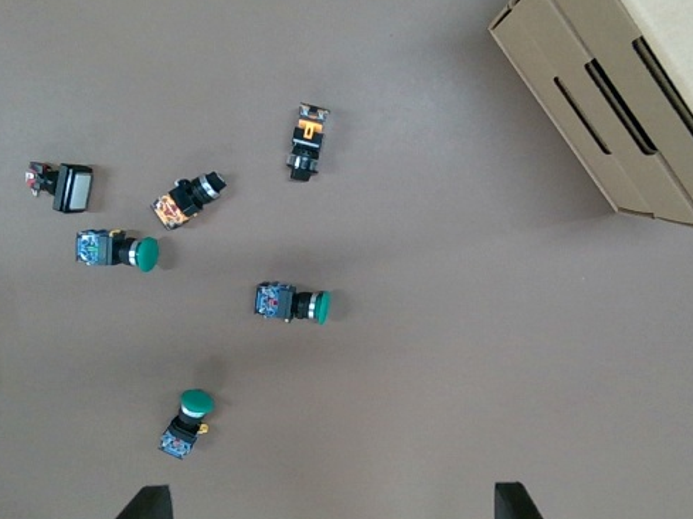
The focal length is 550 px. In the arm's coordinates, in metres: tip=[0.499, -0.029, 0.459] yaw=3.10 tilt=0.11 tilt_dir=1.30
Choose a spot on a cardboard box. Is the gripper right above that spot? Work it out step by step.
Cardboard box: pixel (679, 77)
Going straight down, the gripper lands at: (366, 256)
Offset right in the image ≈ 0.198 m
Offset up in the image ≈ 0.149 m
Image right, in the arm's axes = (cos(yaw), sin(yaw)) = (cos(3.10), sin(3.10)) = (-0.999, 0.042)
Image up, in the arm's axes = (-sin(yaw), cos(yaw)) = (-0.042, -0.999)
Move = offset right × image right + offset up × image up = 0.198 × (-0.999, 0.042) + 0.149 × (-0.042, -0.999) = (-0.204, -0.141) m
New position = tip + move = (0.499, -0.029) + (-0.204, -0.141) = (0.295, -0.170) m
Distance to move = √((-0.204)² + (-0.141)²) = 0.248 m
Lined up (within 0.02 m)? 0.248 ≥ 0.02, so no
